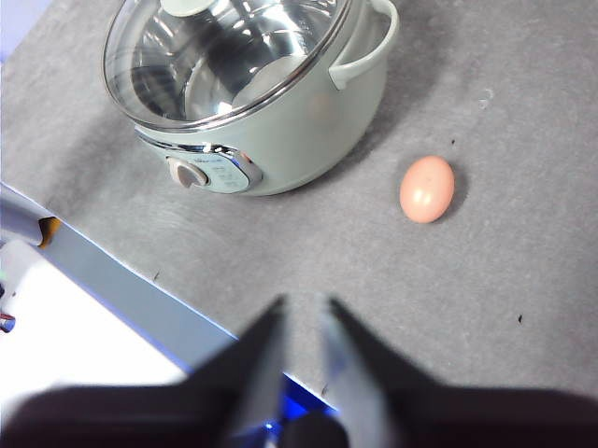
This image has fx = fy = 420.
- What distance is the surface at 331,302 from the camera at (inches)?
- 14.7 in.
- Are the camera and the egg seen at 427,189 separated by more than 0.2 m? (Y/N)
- Y.
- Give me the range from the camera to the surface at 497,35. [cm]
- 41.6 cm.
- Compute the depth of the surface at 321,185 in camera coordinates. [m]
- 0.423 m.
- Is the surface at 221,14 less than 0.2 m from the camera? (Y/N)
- N.
